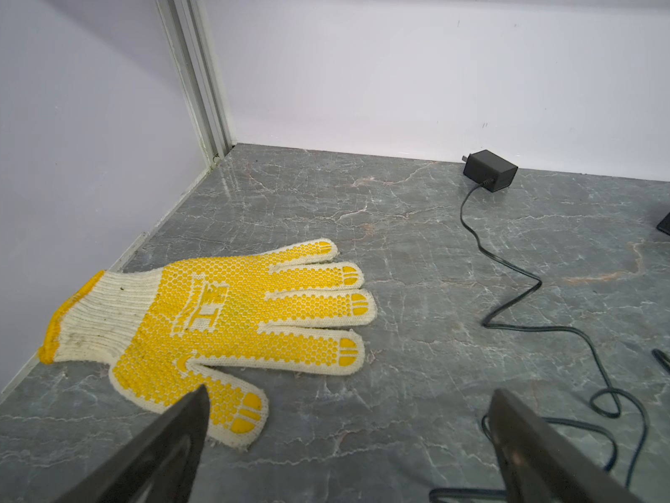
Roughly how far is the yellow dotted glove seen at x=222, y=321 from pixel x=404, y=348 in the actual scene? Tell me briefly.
The distance of the yellow dotted glove seen at x=222, y=321 from pixel x=404, y=348 is about 0.139m.

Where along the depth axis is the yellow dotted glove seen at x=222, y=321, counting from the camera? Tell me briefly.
The distance from the camera to the yellow dotted glove seen at x=222, y=321 is 0.219m.

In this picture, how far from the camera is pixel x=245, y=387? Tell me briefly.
Along the camera's viewing axis, pixel x=245, y=387 is 0.187m out.

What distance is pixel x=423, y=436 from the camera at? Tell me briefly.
The estimated depth of pixel x=423, y=436 from the camera is 0.171m.

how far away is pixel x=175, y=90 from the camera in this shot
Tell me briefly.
Pixel x=175, y=90 is at a depth of 0.378m.

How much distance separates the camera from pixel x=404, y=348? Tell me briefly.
Seen from the camera, pixel x=404, y=348 lies at a depth of 0.209m.

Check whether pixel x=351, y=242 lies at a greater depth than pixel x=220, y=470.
yes

